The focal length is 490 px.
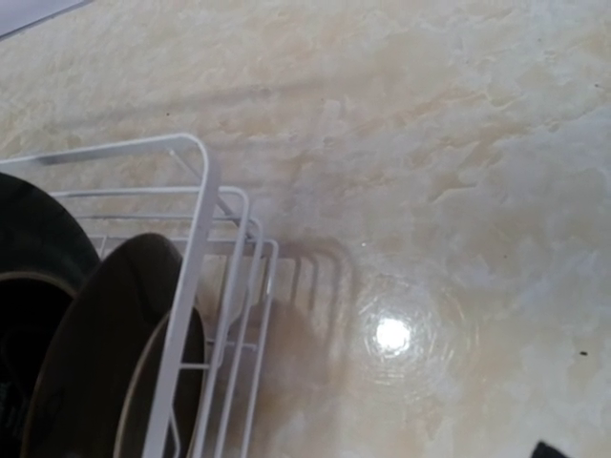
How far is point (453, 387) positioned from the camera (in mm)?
233

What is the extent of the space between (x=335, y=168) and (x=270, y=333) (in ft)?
0.359

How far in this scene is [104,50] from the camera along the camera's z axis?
1.541ft

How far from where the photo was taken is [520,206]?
0.249 metres

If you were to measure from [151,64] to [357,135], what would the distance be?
9.01 inches

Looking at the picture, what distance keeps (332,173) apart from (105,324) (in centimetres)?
18.4

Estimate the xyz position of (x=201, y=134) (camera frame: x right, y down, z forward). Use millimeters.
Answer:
(-75, -73, 364)

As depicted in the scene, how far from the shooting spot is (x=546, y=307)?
0.227 m

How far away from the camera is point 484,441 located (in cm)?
21.8

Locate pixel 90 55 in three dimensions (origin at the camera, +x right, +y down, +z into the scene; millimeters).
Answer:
(-224, -185, 478)

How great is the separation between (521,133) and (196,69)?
0.265 meters

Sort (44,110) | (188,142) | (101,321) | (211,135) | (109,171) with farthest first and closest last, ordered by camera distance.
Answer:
(44,110) → (109,171) → (211,135) → (188,142) → (101,321)

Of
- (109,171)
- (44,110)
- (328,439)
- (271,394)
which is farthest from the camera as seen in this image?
(44,110)

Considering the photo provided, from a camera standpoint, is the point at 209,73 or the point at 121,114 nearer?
the point at 209,73

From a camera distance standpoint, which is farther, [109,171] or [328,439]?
[109,171]

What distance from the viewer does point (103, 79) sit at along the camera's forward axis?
45.0cm

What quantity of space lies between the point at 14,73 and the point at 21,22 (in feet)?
0.439

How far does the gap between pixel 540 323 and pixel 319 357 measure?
4.71 inches

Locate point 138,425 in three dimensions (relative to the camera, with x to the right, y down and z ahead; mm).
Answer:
(-56, 68, 157)

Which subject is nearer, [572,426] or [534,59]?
[572,426]

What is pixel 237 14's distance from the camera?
1.307 ft

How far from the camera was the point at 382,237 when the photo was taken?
0.277 m

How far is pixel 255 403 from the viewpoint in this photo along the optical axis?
27.4 centimetres
